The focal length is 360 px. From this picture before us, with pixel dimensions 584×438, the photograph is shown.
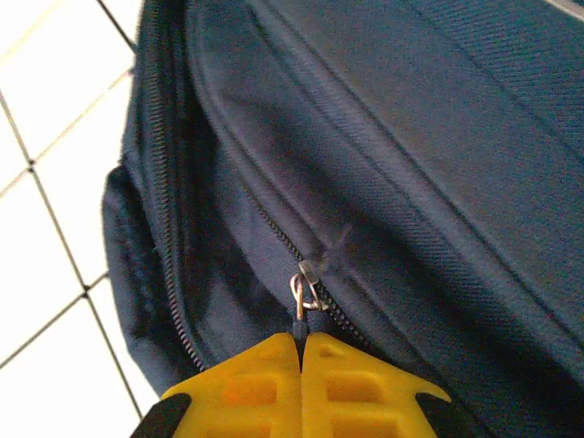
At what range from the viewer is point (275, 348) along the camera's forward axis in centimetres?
8.2

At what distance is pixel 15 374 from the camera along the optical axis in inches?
7.92

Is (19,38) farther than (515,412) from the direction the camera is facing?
Yes

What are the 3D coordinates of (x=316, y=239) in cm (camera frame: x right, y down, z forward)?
(0.7, 0.5, 10.8)

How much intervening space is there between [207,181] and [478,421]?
0.398 ft

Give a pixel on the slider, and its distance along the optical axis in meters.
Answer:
(310, 274), 0.107 meters

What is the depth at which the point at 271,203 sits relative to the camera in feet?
0.380

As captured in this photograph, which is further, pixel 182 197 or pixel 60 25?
pixel 60 25

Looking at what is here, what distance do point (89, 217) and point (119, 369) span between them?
8.6 centimetres

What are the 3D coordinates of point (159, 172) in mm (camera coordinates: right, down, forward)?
(-50, -19, 137)

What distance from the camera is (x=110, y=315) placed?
18.8cm

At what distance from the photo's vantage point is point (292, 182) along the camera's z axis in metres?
0.115

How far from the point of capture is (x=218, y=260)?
0.142 meters

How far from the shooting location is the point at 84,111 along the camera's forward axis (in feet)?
0.740

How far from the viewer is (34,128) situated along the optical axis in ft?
0.782

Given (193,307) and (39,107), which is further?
(39,107)

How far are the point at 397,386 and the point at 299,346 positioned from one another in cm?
2.7

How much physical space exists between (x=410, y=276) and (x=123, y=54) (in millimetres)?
222
